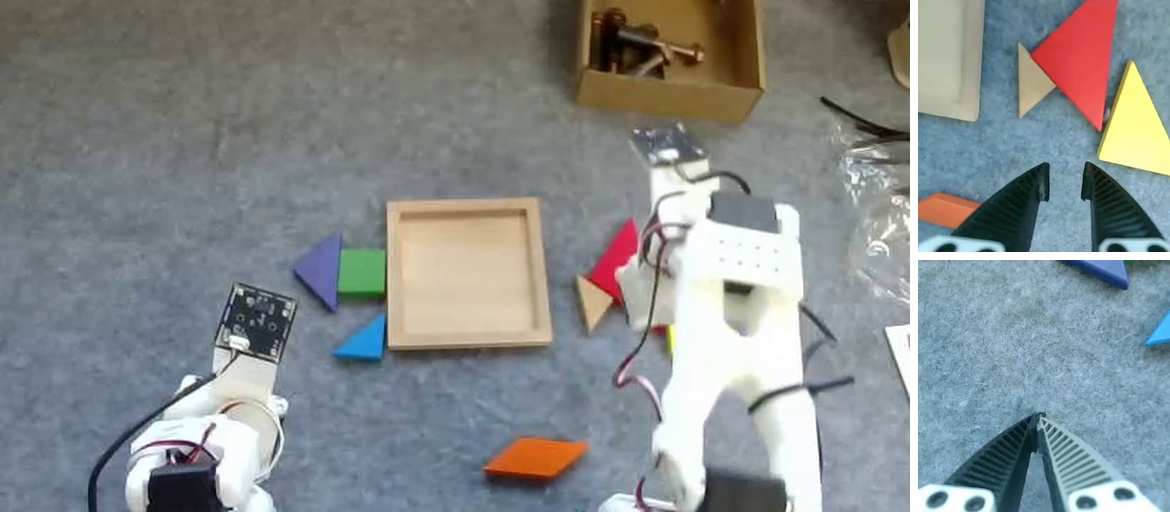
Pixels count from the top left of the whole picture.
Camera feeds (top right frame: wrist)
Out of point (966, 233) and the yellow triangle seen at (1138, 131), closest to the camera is point (966, 233).
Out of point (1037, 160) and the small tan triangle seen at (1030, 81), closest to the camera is the small tan triangle seen at (1030, 81).
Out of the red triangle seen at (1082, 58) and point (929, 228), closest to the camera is the red triangle seen at (1082, 58).
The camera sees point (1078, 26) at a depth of 14.0 cm.
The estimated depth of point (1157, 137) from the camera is 15.8 cm.
